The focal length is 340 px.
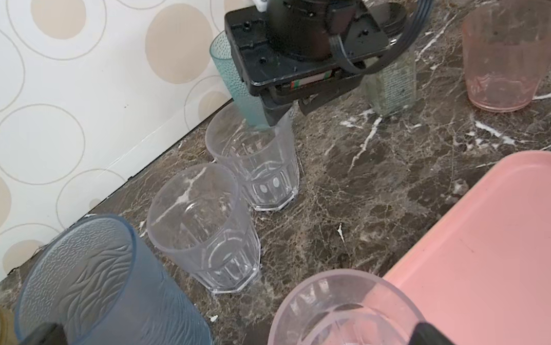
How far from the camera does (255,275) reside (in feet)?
1.09

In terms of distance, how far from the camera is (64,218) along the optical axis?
470mm

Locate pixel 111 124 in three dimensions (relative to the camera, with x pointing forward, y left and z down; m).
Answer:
(0.459, 0.232, -0.064)

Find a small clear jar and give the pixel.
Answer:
[392,86]

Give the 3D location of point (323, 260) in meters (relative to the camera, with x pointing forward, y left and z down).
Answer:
(0.323, -0.040, 0.072)

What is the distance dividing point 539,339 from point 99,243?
0.29m

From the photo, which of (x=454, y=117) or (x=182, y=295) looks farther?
(x=454, y=117)

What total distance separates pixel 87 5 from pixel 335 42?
12.91 inches

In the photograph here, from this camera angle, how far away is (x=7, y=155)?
0.39m

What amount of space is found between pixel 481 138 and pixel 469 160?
0.092ft

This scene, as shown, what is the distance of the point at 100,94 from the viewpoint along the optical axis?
432 mm

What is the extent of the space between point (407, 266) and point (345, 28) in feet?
0.59

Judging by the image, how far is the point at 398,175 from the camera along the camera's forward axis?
355mm

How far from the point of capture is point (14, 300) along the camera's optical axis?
1.288ft

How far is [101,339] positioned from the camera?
186 mm

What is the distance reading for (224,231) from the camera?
0.27 metres

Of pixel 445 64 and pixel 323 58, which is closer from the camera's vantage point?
pixel 323 58

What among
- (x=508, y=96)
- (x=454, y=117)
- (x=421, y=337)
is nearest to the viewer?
(x=421, y=337)
